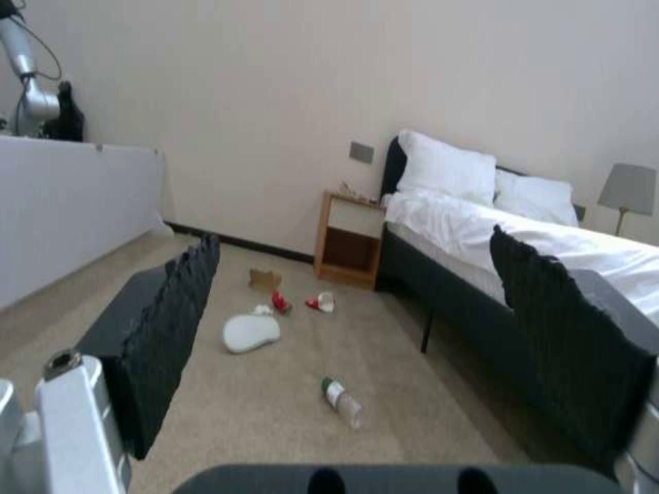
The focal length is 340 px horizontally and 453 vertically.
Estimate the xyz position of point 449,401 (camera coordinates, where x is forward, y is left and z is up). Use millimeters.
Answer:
(1285, -462, -447)

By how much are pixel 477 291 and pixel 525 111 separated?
76.28 inches

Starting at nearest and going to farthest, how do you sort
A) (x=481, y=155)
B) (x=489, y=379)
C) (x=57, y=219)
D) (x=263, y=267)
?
(x=57, y=219) → (x=489, y=379) → (x=263, y=267) → (x=481, y=155)

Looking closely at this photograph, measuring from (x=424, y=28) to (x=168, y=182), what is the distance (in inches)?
80.43

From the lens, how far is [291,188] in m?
2.517

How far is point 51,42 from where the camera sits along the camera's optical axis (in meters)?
2.145

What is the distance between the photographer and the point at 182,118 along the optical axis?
2.327m

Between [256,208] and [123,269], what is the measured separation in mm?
1044

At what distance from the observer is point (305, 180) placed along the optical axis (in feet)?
8.287

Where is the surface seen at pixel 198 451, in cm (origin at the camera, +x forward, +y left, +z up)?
(79.8, 31.7, -36.8)

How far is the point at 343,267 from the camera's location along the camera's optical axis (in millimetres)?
2382

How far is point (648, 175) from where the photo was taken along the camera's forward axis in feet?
8.256

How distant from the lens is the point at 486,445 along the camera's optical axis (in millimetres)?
1093

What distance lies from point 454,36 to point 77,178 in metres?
2.464

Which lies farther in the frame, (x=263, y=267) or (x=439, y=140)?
(x=439, y=140)

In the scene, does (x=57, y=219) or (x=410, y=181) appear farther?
(x=410, y=181)

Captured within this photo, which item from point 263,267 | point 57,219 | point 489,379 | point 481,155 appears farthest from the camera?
point 481,155

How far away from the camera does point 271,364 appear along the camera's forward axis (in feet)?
3.980

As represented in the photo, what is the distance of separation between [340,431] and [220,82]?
202.1 cm

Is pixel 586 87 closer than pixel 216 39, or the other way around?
pixel 216 39

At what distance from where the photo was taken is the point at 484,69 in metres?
2.553

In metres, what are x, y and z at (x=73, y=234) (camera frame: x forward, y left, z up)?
(1.372, 1.066, 0.042)

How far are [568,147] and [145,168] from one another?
3.226 metres
